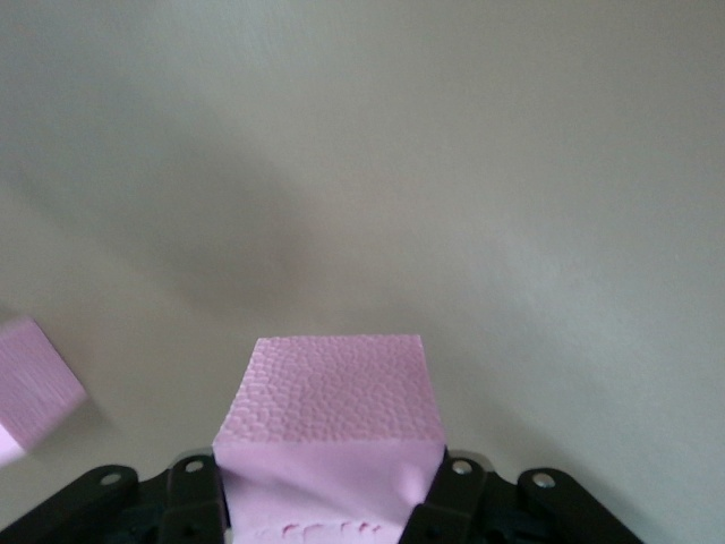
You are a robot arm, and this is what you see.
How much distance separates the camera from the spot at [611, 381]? 300mm
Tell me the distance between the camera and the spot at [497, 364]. 294mm
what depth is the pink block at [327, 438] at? 111mm
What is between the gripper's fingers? a pink foam block
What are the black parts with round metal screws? the gripper's fingers
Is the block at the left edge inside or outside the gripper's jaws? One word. Outside
